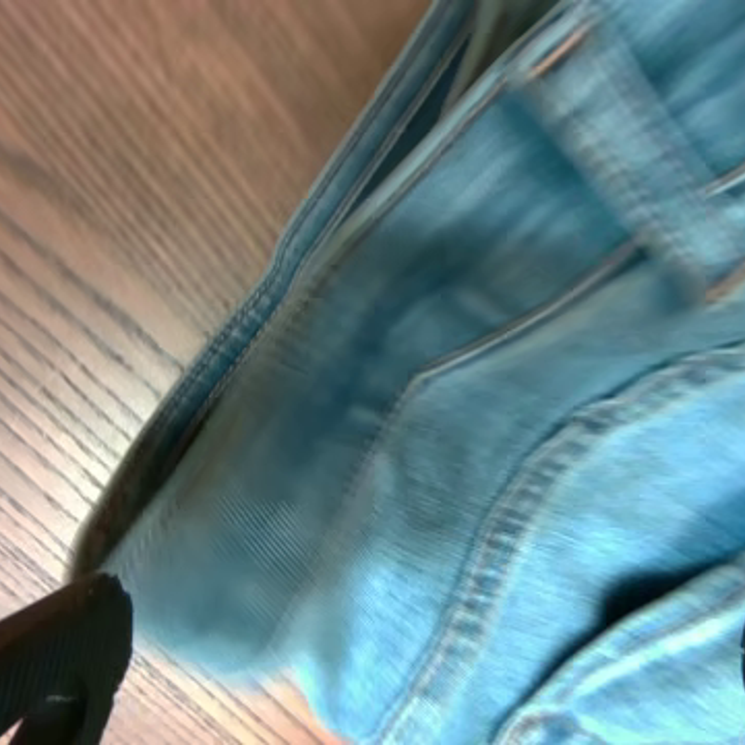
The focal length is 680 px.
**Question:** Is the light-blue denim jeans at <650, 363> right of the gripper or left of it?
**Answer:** right

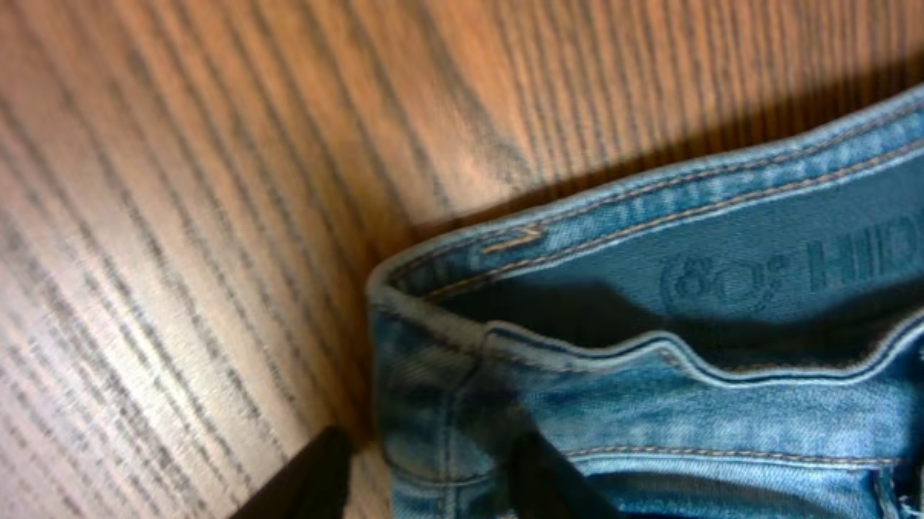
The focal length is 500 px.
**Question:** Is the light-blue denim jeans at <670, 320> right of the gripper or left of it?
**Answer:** right

